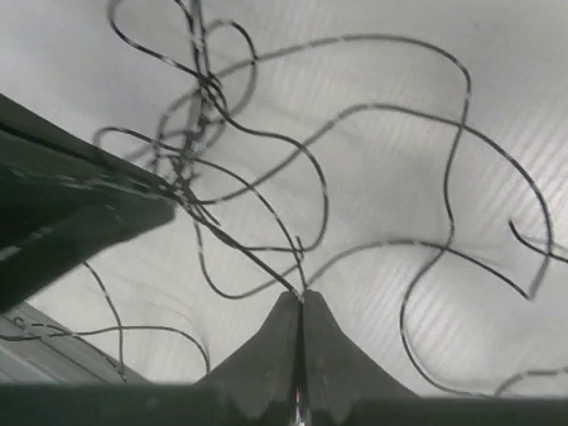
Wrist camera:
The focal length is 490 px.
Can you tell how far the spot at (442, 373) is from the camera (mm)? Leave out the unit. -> 216
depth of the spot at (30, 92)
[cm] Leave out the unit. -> 26.1
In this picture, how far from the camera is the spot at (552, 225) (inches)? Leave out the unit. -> 7.6
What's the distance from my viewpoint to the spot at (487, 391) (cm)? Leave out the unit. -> 21.1
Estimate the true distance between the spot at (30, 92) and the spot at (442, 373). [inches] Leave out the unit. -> 9.7
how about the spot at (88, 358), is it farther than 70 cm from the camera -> Nope.
